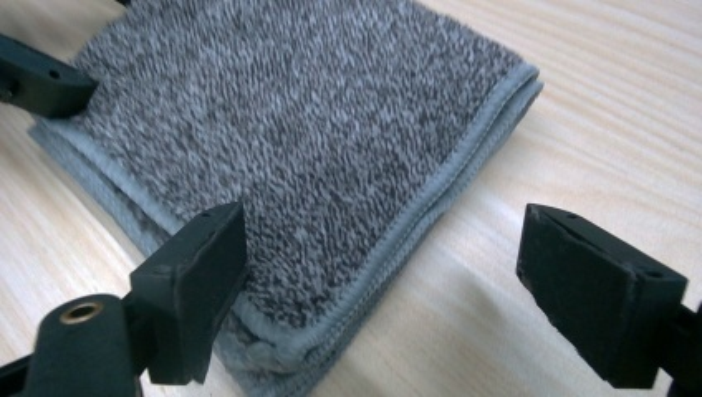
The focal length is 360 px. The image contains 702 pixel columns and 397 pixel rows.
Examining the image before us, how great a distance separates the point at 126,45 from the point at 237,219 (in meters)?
0.099

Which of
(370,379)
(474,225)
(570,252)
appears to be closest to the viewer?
(570,252)

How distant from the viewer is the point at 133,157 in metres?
0.120

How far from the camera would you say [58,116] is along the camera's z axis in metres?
0.127

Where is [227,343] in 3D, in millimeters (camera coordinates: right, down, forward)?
(-32, 38, 94)

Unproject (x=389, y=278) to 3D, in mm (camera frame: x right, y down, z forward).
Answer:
(12, 25, 112)

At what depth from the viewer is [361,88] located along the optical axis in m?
0.127

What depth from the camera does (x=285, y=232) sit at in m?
0.108

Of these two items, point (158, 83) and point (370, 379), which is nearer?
point (370, 379)

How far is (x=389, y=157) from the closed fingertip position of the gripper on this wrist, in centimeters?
2.1

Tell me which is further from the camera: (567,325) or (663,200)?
(663,200)

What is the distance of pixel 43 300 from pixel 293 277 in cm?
8.7

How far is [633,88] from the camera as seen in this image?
0.151 m

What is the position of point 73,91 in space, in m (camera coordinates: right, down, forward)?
(-0.094, -0.036, 0.122)

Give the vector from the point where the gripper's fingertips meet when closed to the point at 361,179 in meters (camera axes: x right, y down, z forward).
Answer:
(-0.005, -0.012, 0.002)

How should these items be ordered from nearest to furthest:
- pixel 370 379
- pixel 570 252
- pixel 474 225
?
1. pixel 570 252
2. pixel 370 379
3. pixel 474 225

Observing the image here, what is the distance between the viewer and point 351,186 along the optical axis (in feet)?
0.372

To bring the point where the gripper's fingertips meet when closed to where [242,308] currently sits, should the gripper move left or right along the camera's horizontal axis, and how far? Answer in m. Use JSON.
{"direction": "left", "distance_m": 0.035}

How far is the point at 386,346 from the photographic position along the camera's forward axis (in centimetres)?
10.8

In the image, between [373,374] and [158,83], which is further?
[158,83]

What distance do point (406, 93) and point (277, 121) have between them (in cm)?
4.6

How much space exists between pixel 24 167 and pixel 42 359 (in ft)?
0.441

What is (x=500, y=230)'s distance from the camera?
124mm

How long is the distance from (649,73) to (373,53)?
0.124 meters

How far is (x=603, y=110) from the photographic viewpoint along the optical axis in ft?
0.481

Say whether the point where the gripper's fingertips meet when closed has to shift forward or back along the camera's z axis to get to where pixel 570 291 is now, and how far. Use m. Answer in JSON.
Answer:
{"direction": "back", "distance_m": 0.039}

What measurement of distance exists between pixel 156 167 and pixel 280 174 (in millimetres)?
42
